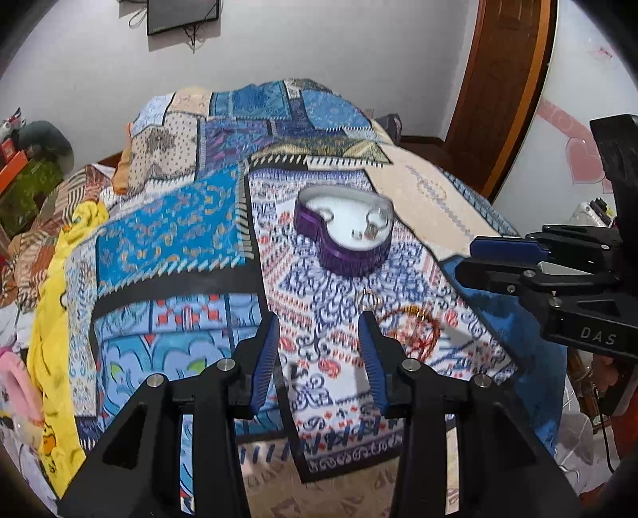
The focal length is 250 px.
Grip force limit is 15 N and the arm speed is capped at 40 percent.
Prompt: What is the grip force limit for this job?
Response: 15 N

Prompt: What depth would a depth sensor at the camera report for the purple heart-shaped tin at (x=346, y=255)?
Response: 7.7 inches

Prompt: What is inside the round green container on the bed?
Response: It's purple and heart-shaped, holding rings.

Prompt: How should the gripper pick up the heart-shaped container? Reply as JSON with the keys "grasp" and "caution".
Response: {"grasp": "close gently on the outer side walls", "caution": "keep it level so the jewellery inside doesn't spill"}

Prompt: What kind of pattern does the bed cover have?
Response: It is a patchwork of mostly blue floral and paisley patches with some beige ones.

